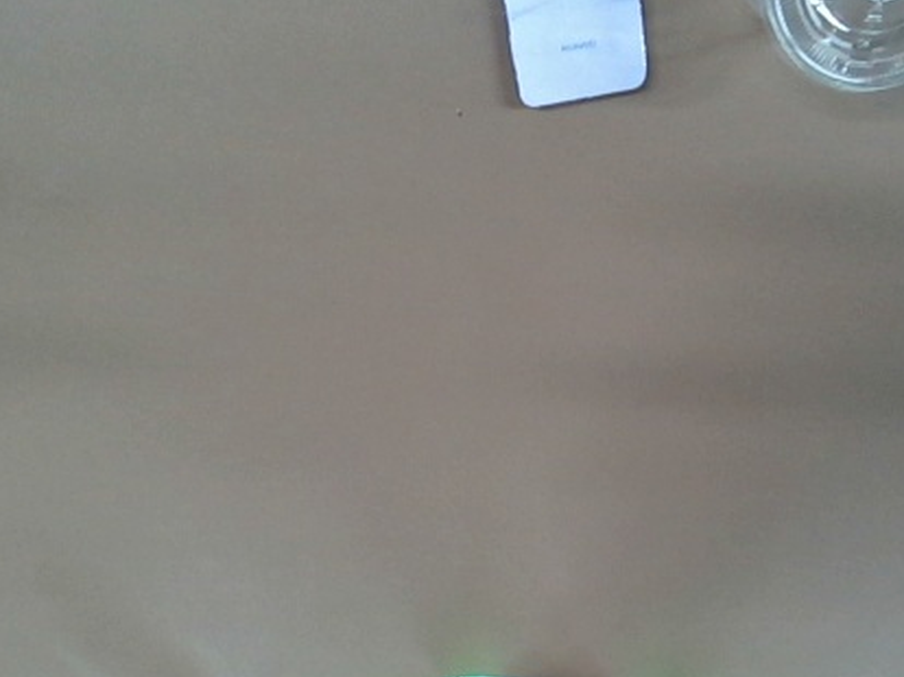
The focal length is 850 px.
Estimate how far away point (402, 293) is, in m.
0.561
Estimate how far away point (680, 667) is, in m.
0.721
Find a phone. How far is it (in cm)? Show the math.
Location: (571, 14)
Edge pixels: (507, 25), (644, 5)
Apparent span = sqrt((644 - 507)^2 + (25 - 5)^2) = 138 px
True span ≈ 7.7 cm
Distance from the camera = focal length * true span / apparent span = 850 * 7.7 / 138 = 47.4 cm
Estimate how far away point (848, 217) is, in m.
0.532
